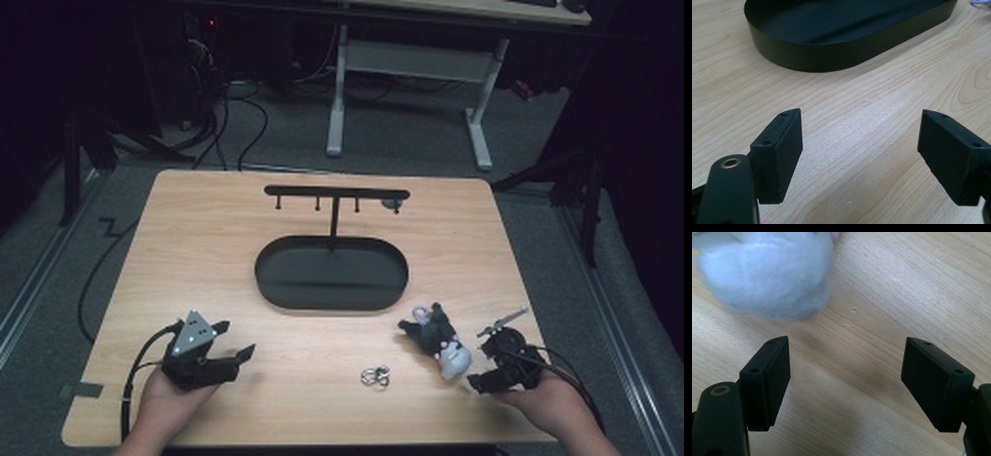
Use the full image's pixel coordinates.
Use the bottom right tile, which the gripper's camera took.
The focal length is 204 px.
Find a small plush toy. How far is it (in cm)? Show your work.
Pixel: (768, 276)
Edges: (703, 276), (830, 276)
Apparent size = 830 - 703 = 127 px
Physical size ≈ 4.3 cm
Distance = focal length * physical size / apparent size = 204 * 4.3 / 127 = 6.9 cm
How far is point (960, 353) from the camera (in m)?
0.121
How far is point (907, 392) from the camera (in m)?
0.121
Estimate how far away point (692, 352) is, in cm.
11.5
